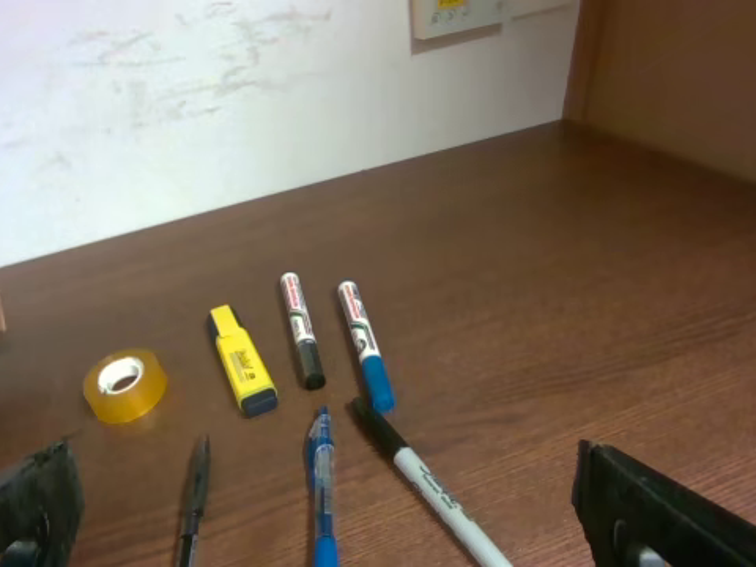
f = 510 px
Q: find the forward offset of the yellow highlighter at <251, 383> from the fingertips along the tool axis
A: Approx. 20.7 cm
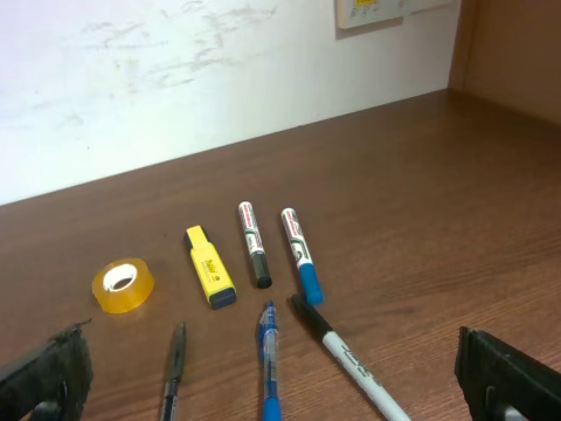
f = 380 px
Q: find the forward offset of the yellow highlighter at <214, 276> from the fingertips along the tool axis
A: Approx. 21.7 cm
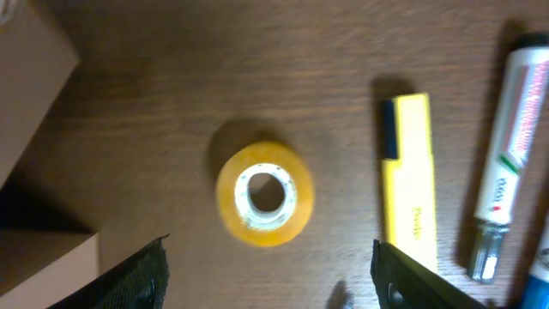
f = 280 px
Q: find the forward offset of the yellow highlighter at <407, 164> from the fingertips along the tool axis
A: Approx. 6.1 cm
